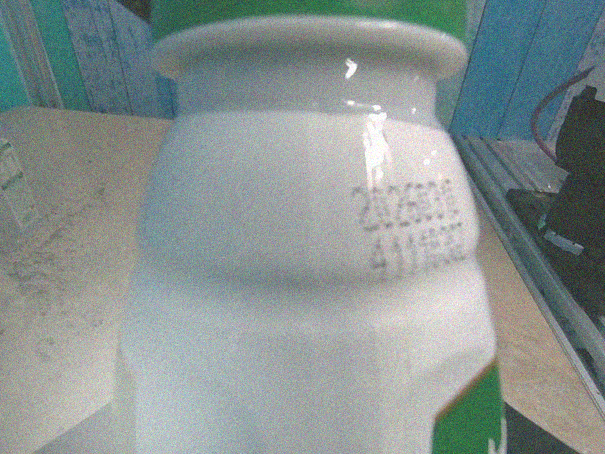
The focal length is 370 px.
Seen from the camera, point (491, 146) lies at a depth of 0.599 m.
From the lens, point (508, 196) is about 0.450 m away.
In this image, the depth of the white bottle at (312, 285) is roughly 0.049 m.
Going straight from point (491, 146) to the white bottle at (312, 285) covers 0.644 m.
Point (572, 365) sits 0.255 m from the camera.
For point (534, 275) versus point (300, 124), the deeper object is point (534, 275).
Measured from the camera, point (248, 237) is 0.049 m away.
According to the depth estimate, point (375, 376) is 0.049 m from the camera.
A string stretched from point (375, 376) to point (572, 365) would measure 0.282 m.
